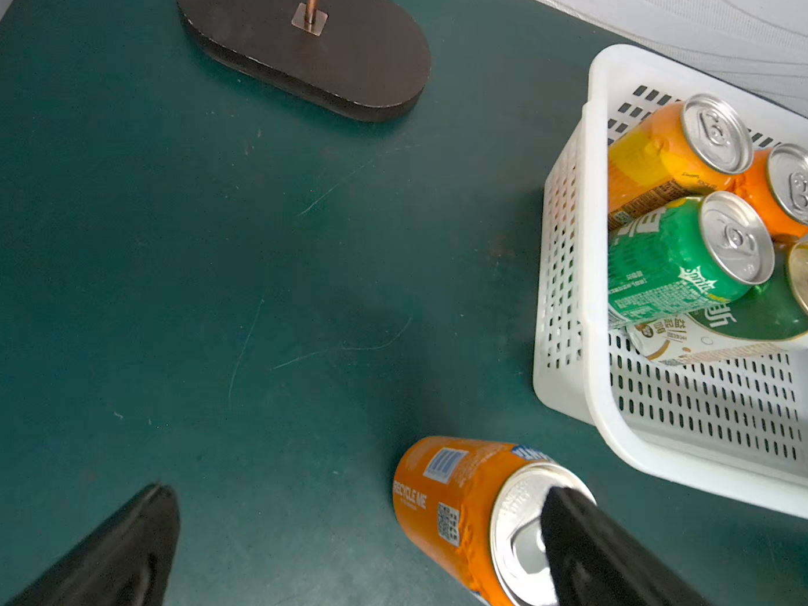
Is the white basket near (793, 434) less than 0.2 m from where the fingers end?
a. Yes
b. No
b. No
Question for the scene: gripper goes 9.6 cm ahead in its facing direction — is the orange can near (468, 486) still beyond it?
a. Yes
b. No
b. No
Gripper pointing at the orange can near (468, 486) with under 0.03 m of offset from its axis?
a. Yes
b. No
b. No
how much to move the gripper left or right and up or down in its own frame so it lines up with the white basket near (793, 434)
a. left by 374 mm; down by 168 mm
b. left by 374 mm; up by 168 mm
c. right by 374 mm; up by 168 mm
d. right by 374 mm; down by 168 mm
d. right by 374 mm; down by 168 mm
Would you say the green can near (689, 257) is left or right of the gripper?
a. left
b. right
b. right
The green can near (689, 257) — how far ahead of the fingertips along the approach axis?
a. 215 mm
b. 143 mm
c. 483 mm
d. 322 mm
b. 143 mm
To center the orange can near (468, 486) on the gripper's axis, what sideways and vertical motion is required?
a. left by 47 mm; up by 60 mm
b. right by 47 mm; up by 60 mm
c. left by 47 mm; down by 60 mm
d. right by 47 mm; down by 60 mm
d. right by 47 mm; down by 60 mm
